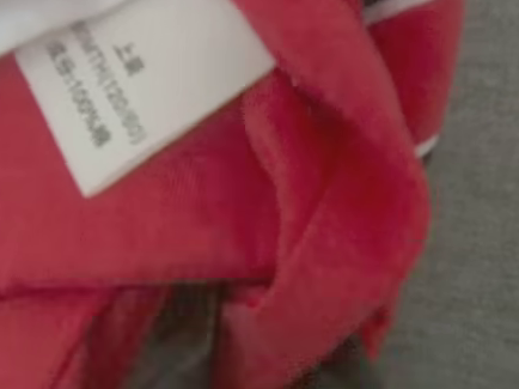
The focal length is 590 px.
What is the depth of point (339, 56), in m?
0.068
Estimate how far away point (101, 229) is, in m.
0.082
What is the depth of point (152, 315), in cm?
8.4
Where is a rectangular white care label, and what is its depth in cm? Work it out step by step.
Position in the image: (130, 74)
Edge pixels: (111, 11), (182, 133)
Size in pixels = √((182 − 111)² + (133 − 11)²) = 141 px
Physical size ≈ 1.9 cm
Depth = focal length × physical size ÷ size in pixels = 590 × 1.9 ÷ 141 = 8.0 cm
